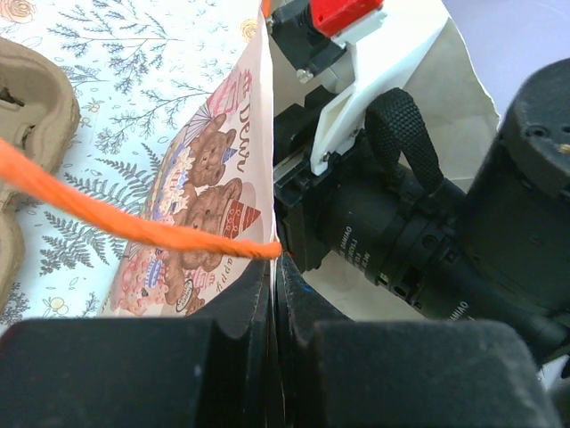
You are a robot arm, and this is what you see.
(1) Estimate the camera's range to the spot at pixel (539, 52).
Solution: 41.8cm
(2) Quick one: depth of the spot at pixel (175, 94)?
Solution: 35.1cm
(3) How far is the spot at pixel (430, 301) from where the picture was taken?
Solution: 14.7cm
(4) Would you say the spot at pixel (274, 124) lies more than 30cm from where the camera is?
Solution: nope
